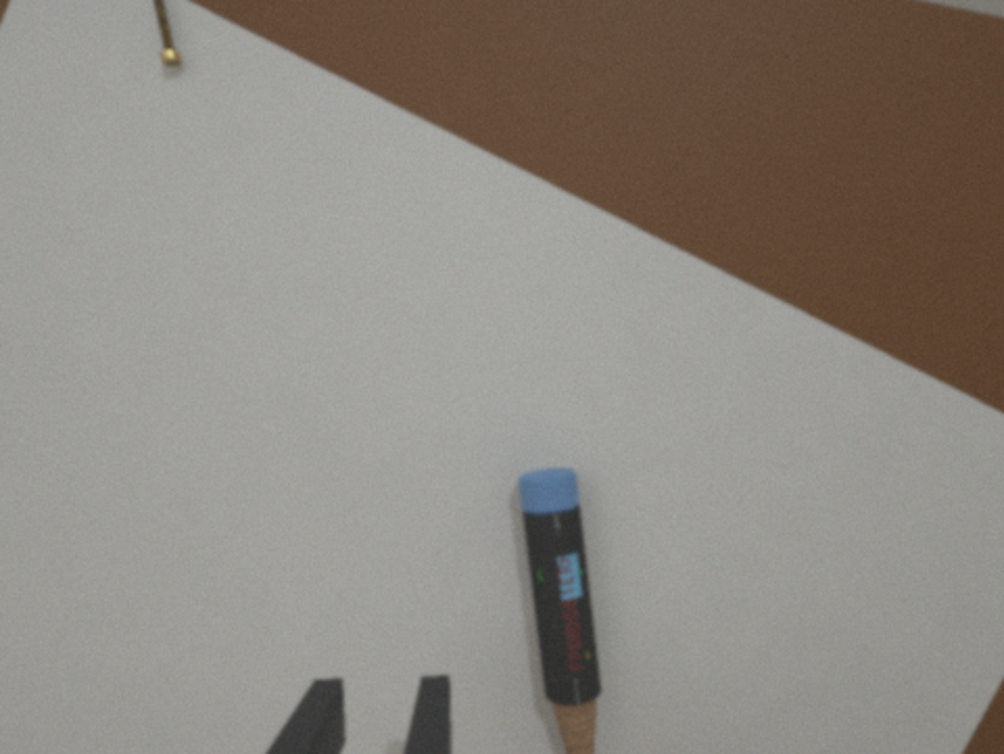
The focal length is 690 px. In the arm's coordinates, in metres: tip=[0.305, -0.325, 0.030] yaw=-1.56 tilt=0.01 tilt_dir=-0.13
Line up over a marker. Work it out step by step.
Marker: pixel (564, 613)
Where the gripper would land: (415, 609)
Gap right in the image ≈ 0.046 m
Gap up in the image ≈ 0.005 m
Image right, in the arm's axes = (cos(yaw), sin(yaw)) = (cos(-1.56), sin(-1.56)) = (0.011, -1.000)
Image up, in the arm's axes = (-sin(yaw), cos(yaw)) = (1.000, 0.011)
Move = gap right * image right + gap up * image up = 0.046 * (0.011, -1.000) + 0.005 * (1.000, 0.011) = (0.006, -0.046) m
New position = tip + move = (0.305, -0.325) + (0.006, -0.046) = (0.311, -0.371) m
Length of the move = sqrt(0.006^2 + (-0.046)^2) = 0.046 m
Already lined up (within 0.02 m)? 0.046 >= 0.02, so no
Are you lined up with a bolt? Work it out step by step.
Bolt: pixel (168, 53)
Where the gripper would land: (415, 609)
Gap right in the image ≈ -0.065 m
Gap up in the image ≈ 0.167 m
Image right, in the arm's axes = (cos(yaw), sin(yaw)) = (cos(-1.56), sin(-1.56)) = (0.011, -1.000)
Image up, in the arm's axes = (-sin(yaw), cos(yaw)) = (1.000, 0.011)
Move = gap right * image right + gap up * image up = -0.065 * (0.011, -1.000) + 0.167 * (1.000, 0.011) = (0.166, 0.067) m
New position = tip + move = (0.305, -0.325) + (0.166, 0.067) = (0.471, -0.258) m
Length of the move = sqrt(0.166^2 + 0.067^2) = 0.179 m
Lined up (within 0.02 m)? 0.179 >= 0.02, so no
